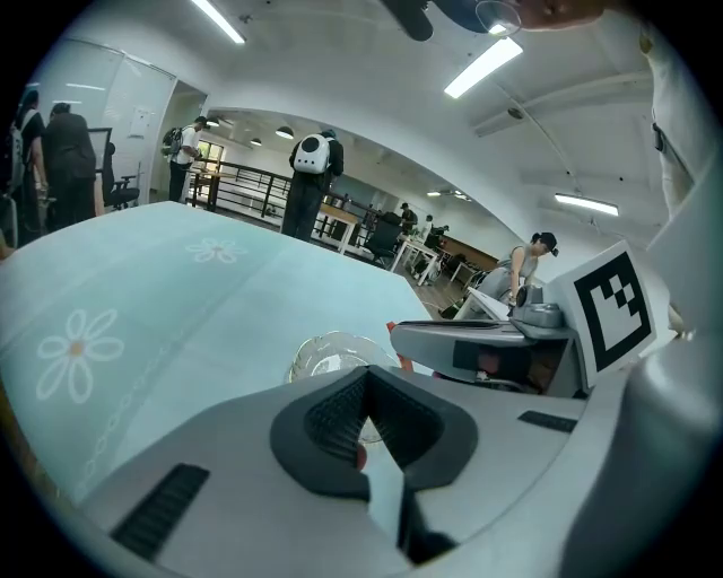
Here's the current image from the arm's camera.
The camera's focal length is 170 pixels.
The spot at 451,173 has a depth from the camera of 99.3 inches.
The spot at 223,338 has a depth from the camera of 7.4 inches.
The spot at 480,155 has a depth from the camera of 92.8 inches.
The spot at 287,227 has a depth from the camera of 70.6 inches.
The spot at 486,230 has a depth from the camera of 158.4 inches.
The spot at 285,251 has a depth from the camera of 19.5 inches.
